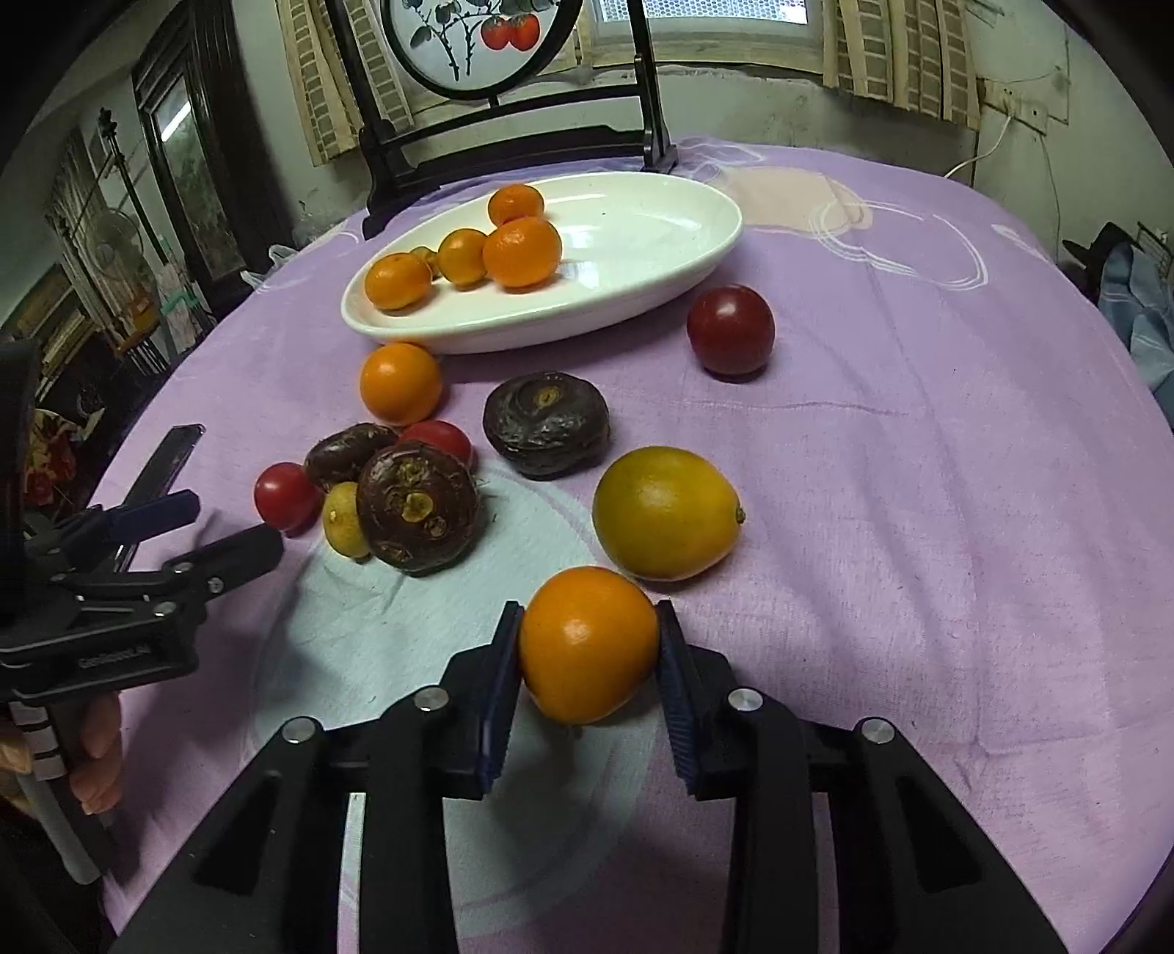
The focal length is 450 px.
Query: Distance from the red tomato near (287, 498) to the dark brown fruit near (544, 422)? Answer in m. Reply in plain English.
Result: In the real scene, the dark brown fruit near (544, 422) and the red tomato near (287, 498) are separated by 0.115 meters, point to point.
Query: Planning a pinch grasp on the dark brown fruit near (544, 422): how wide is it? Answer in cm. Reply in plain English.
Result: Measured across, the dark brown fruit near (544, 422) comes to 4.4 centimeters.
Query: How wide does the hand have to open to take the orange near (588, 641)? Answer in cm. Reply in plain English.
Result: In reality, the orange near (588, 641) is 3.3 centimeters wide.
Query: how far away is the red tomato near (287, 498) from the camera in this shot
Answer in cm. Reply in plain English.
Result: Relative to the camera, the red tomato near (287, 498) sits at a depth of 15.9 centimeters.
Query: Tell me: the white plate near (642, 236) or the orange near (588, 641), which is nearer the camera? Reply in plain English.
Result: Measured from the camera, the closer of the white plate near (642, 236) and the orange near (588, 641) is the orange.
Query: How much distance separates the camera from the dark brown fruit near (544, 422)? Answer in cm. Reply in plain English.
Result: Seen from the camera, the dark brown fruit near (544, 422) lies at a depth of 15.2 centimeters.
